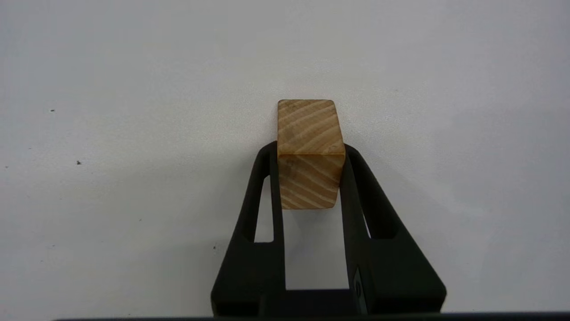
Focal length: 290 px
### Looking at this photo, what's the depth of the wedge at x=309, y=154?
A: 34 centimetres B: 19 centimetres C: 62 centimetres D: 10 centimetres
D

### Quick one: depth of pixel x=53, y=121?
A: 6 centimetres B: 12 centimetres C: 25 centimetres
B

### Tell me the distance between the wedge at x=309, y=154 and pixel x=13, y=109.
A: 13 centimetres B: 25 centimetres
A

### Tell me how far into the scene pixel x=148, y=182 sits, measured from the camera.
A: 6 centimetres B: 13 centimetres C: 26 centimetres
B

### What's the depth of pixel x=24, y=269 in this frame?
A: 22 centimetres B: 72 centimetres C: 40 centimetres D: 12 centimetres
D

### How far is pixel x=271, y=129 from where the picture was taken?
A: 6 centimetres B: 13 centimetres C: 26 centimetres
B

